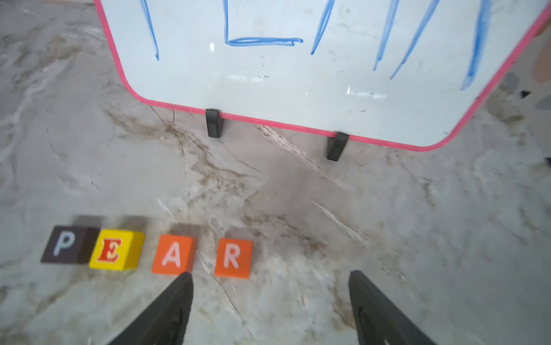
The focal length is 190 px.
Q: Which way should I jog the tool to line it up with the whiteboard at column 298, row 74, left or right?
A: right
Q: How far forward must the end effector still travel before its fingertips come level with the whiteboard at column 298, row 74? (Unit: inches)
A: 5.4 in
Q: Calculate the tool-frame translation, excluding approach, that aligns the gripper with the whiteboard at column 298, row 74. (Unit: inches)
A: right 0.9 in; up 3.2 in
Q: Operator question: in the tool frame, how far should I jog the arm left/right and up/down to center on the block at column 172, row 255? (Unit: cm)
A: left 8.8 cm; down 4.9 cm
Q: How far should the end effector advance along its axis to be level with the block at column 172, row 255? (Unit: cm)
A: 5.8 cm
